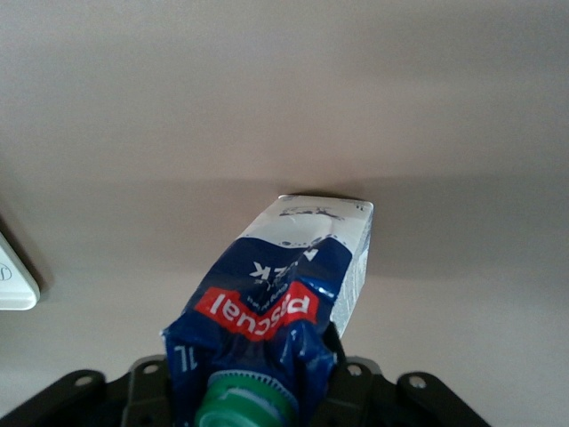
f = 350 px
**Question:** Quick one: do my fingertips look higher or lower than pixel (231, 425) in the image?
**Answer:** Higher.

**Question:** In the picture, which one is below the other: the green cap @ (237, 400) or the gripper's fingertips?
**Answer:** The green cap @ (237, 400).

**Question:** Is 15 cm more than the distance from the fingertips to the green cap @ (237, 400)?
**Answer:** Yes.

